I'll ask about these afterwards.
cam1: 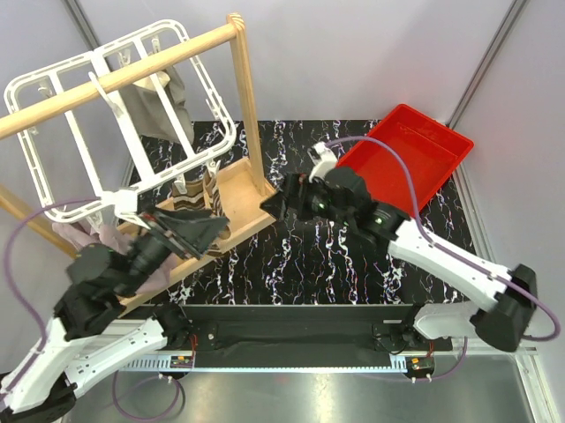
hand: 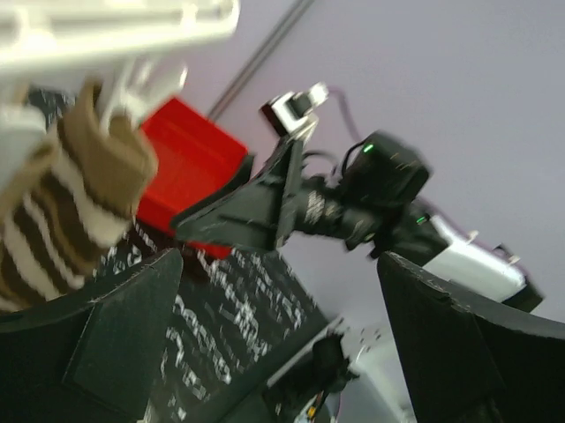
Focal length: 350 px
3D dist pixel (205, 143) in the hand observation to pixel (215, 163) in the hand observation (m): 0.07
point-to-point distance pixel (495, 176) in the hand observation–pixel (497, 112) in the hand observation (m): 0.14
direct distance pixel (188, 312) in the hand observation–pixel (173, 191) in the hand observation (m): 0.31
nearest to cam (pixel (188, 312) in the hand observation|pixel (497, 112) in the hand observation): pixel (188, 312) in the hand observation
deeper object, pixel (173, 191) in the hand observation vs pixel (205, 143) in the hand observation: pixel (205, 143) in the hand observation
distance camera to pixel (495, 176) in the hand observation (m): 0.77
